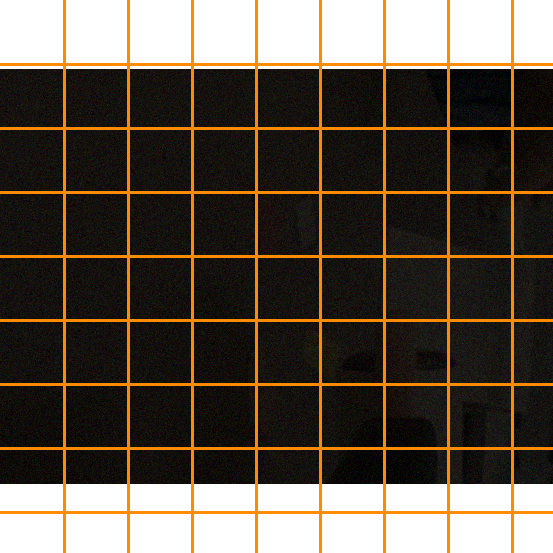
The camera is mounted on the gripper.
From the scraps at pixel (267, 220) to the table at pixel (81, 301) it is twelve centimetres.
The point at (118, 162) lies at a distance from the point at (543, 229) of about four hundred sixteen centimetres.
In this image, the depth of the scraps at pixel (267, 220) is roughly thirty centimetres.
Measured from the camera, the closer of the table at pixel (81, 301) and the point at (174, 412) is the table at pixel (81, 301).
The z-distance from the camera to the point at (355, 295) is forty-one centimetres.
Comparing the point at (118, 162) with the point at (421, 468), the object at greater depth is the point at (118, 162).
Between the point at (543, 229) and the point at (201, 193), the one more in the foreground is the point at (201, 193).
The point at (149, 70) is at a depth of twenty-one centimetres.
